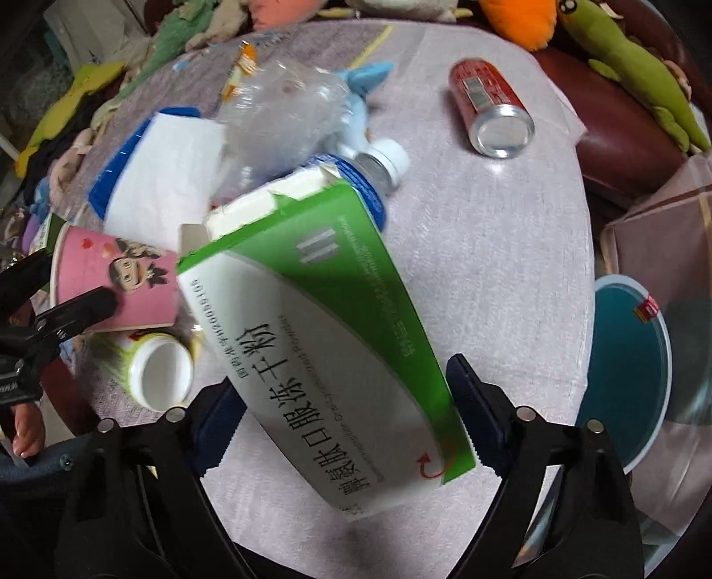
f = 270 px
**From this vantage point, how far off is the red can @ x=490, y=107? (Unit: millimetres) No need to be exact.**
146 millimetres

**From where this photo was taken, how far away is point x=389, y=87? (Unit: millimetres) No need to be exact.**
229 millimetres

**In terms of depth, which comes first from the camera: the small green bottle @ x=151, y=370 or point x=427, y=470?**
point x=427, y=470

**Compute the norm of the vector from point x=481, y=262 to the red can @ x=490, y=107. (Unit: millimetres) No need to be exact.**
114 millimetres

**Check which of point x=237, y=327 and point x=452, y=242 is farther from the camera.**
point x=452, y=242

